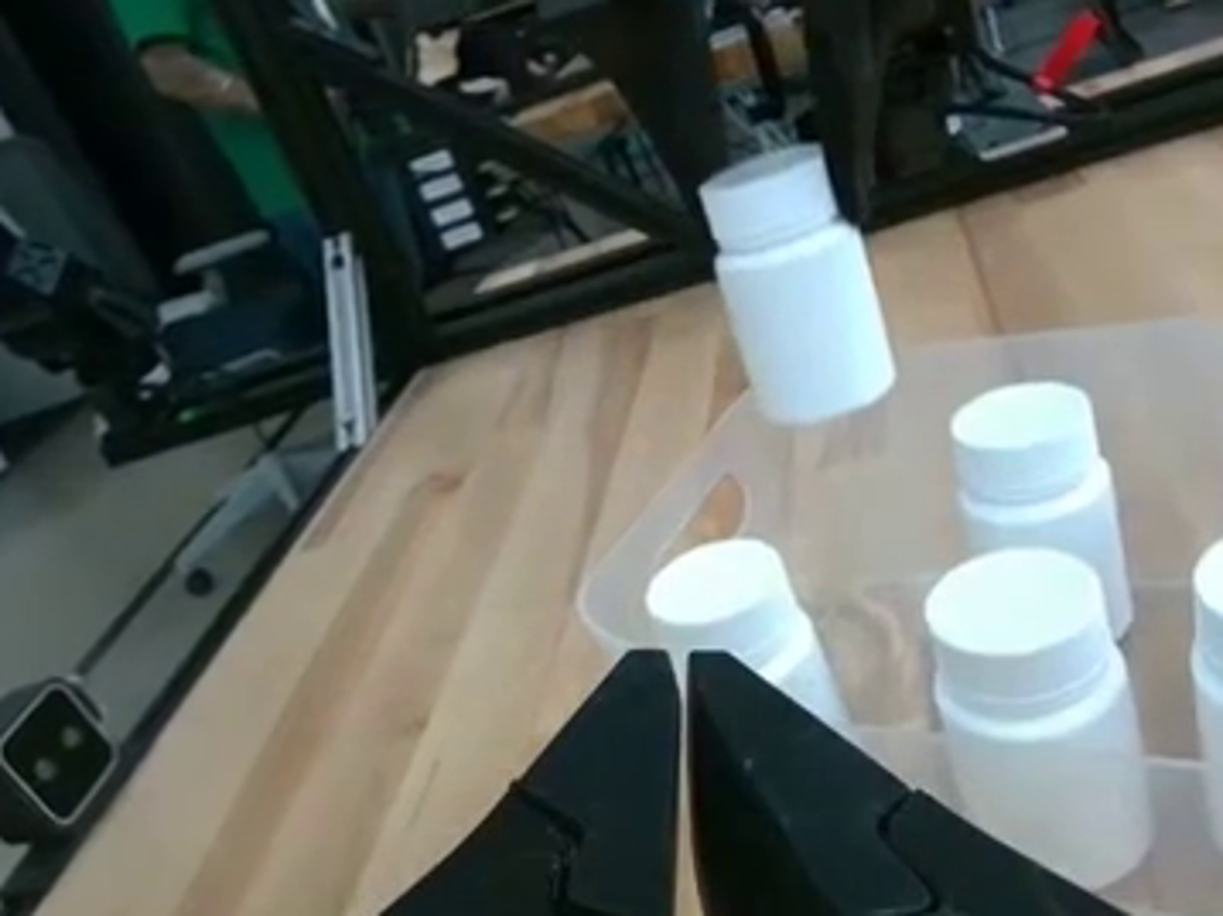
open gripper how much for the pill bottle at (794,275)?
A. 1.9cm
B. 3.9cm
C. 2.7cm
B. 3.9cm
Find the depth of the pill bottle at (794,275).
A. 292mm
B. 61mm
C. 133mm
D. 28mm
A. 292mm
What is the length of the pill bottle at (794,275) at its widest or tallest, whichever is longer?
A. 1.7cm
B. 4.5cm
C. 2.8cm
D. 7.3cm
D. 7.3cm
